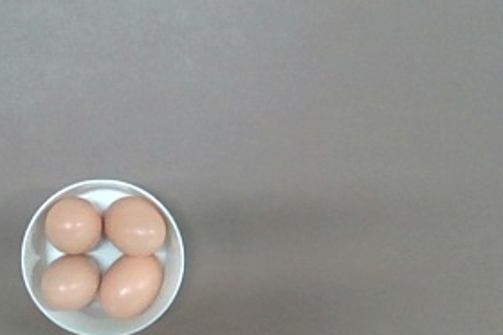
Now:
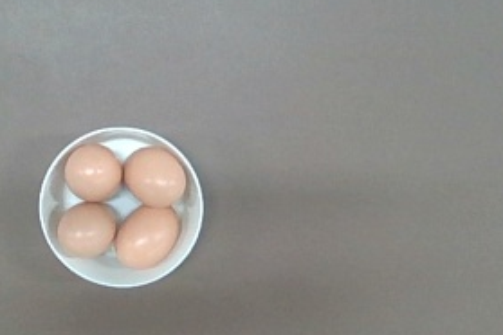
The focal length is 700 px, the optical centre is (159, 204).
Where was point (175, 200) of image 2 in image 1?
[157, 248]
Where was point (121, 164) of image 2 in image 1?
[101, 216]
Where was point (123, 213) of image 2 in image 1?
[105, 264]
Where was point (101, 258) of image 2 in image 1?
[86, 310]
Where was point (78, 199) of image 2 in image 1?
[60, 252]
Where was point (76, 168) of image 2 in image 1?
[56, 222]
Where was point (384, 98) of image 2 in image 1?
[357, 135]
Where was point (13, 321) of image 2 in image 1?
out of view
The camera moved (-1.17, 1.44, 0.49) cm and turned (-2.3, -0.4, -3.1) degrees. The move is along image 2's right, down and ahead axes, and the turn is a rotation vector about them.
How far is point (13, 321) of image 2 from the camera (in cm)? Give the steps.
Same point in image 1: out of view, so can't triangulate
Depth by eye ≈ 57.2 cm
